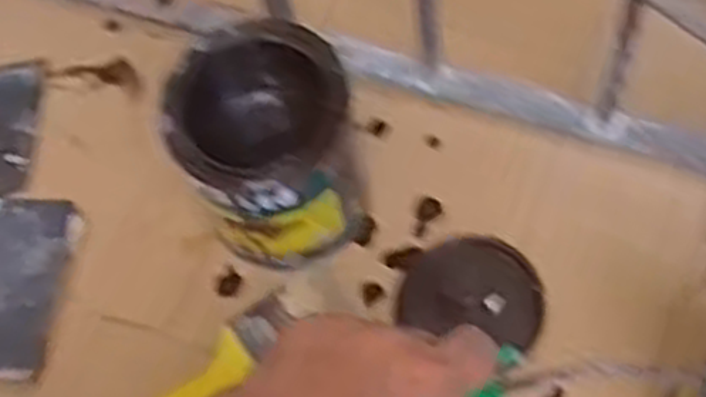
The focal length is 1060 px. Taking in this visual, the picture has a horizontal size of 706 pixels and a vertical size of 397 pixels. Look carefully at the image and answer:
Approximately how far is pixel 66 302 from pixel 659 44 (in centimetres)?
42.3

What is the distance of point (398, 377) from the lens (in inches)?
17.14

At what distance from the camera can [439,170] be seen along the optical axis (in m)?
0.724

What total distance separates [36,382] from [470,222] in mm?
290

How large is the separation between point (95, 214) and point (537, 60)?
38.4 centimetres

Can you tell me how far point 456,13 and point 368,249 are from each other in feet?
0.888

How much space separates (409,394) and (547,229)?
0.290m

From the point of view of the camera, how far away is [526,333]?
0.667m

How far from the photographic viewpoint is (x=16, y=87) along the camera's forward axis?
2.593 feet

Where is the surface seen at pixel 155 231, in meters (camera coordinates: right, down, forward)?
(-0.130, 0.021, 0.734)

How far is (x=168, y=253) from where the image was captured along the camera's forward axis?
0.721 m

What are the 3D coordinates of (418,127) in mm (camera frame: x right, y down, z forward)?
(47, -50, 743)

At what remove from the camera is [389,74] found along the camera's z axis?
0.708 meters

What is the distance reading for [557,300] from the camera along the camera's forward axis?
0.672 m

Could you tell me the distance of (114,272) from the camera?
718 mm

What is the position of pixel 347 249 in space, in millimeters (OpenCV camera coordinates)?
(-2, 33, 706)

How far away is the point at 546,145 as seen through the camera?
2.354 ft
